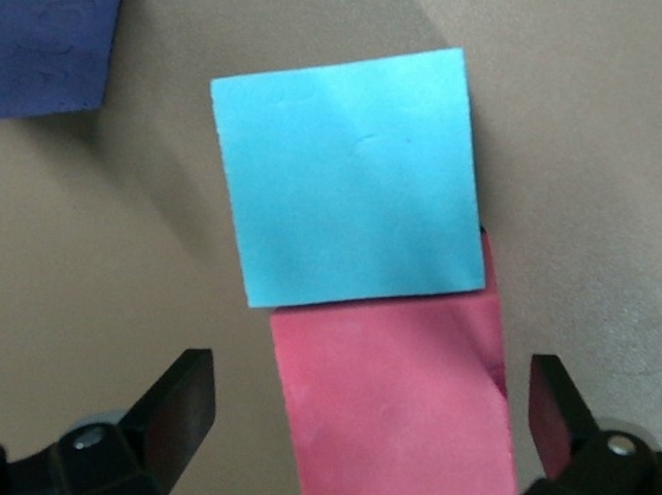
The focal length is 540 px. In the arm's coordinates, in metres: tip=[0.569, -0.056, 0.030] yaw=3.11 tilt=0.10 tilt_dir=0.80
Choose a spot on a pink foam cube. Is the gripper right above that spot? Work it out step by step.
Pink foam cube: at (392, 402)
Going straight down, the gripper lands at: (373, 381)
Gap right in the image ≈ 0.008 m
Gap up in the image ≈ 0.005 m (measured parallel to the ground, though from here the point appears below the landing spot)
Image right, in the arm's axes = (cos(yaw), sin(yaw)) = (cos(3.11), sin(3.11)) = (-1.000, 0.032)
Image up, in the arm's axes = (-sin(yaw), cos(yaw)) = (-0.032, -1.000)
Move = gap right × image right + gap up × image up = 0.008 × (-1.000, 0.032) + 0.005 × (-0.032, -1.000) = (-0.008, -0.005) m
Target = tip + move = (0.569, -0.056) + (-0.008, -0.005) = (0.561, -0.061) m
Length of the move = √((-0.008)² + (-0.005)²) = 0.009 m
Lined up (within 0.02 m)? 0.009 < 0.02, so yes
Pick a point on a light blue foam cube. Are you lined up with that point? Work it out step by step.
Light blue foam cube: at (347, 180)
Going straight down, the gripper lands at: (373, 381)
Gap right in the image ≈ -0.001 m
Gap up in the image ≈ 0.066 m
Image right, in the arm's axes = (cos(yaw), sin(yaw)) = (cos(3.11), sin(3.11)) = (-1.000, 0.032)
Image up, in the arm's axes = (-sin(yaw), cos(yaw)) = (-0.032, -1.000)
Move = gap right × image right + gap up × image up = -0.001 × (-1.000, 0.032) + 0.066 × (-0.032, -1.000) = (-0.001, -0.066) m
Target = tip + move = (0.569, -0.056) + (-0.001, -0.066) = (0.568, -0.122) m
Length of the move = √((-0.001)² + (-0.066)²) = 0.066 m
Lined up (within 0.02 m)? 0.066 ≥ 0.02, so no
